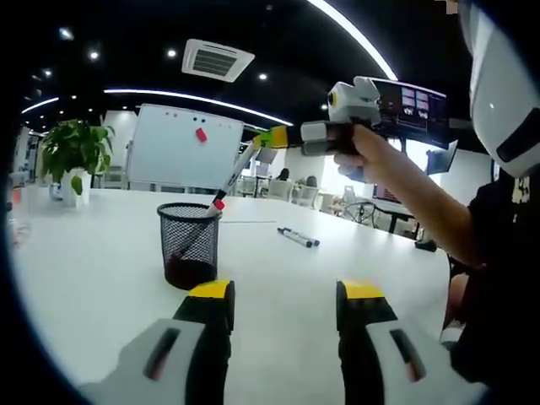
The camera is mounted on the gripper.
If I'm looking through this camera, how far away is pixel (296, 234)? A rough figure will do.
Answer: 49 centimeters
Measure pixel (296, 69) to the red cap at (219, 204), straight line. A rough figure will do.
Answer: 323 centimeters
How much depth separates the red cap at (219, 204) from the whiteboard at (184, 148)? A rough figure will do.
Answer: 96 centimeters
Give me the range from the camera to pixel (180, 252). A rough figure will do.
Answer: 18 centimeters
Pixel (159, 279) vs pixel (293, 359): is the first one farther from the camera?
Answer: Yes
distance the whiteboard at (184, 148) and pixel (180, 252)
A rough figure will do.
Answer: 126 centimeters
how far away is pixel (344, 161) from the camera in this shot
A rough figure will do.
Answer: 24 centimeters
